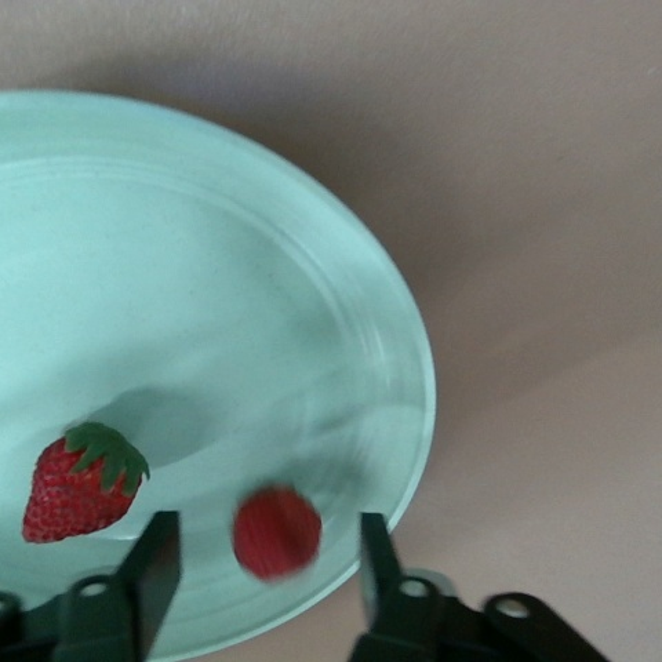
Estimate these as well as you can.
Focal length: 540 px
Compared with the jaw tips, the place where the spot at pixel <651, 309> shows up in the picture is higher.
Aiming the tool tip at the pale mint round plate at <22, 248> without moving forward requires 6.6 cm left and 8.8 cm up.
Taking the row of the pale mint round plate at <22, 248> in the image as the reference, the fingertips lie below it.
